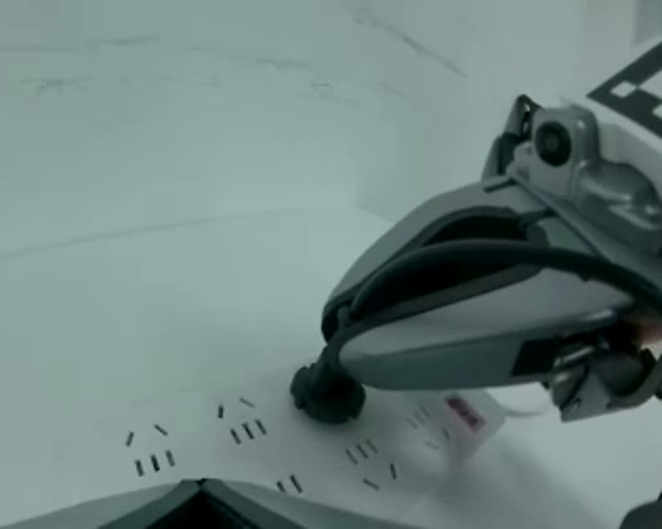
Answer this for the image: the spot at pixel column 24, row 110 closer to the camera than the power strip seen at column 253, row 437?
no

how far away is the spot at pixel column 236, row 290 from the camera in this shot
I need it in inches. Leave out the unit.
10.3

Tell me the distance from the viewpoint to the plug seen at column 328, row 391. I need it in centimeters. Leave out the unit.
13.5

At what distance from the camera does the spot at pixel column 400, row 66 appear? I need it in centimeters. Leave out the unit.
56.2

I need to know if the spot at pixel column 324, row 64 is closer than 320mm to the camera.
no

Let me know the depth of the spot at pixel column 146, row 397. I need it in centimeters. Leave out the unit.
13.9

